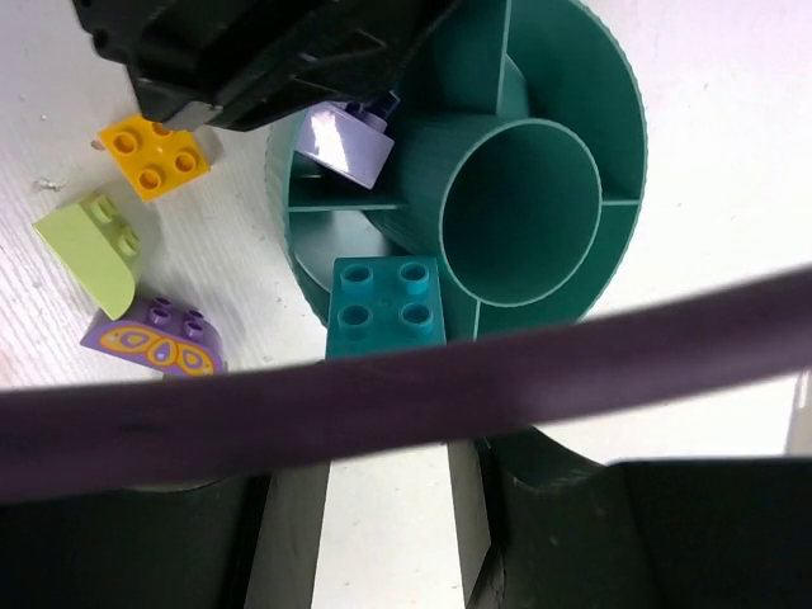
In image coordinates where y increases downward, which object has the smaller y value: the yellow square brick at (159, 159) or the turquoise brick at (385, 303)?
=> the yellow square brick
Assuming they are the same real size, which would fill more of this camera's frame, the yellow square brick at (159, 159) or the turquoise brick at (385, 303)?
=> the turquoise brick
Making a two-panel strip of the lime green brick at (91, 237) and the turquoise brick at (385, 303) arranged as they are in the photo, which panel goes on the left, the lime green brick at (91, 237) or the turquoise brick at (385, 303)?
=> the lime green brick
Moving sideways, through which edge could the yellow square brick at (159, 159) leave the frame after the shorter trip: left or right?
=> left
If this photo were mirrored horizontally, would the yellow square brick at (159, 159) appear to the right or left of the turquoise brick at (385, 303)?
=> right
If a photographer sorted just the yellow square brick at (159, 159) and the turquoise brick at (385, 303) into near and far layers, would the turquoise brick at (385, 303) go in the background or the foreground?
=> the foreground
